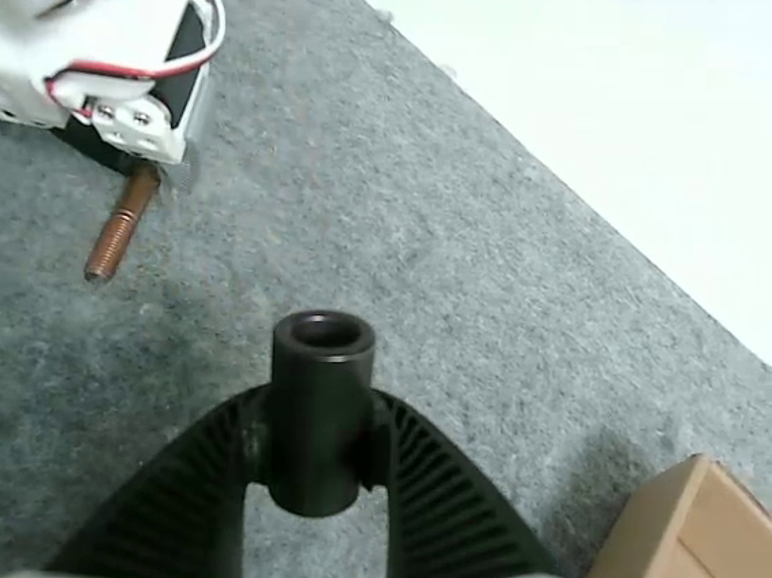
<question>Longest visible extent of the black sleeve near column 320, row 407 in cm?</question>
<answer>4.1 centimeters</answer>
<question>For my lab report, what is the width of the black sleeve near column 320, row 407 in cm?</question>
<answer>2.1 centimeters</answer>
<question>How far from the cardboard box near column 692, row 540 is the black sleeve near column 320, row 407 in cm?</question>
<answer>23.6 centimeters</answer>
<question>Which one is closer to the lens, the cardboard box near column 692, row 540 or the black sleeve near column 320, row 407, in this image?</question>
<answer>The black sleeve</answer>
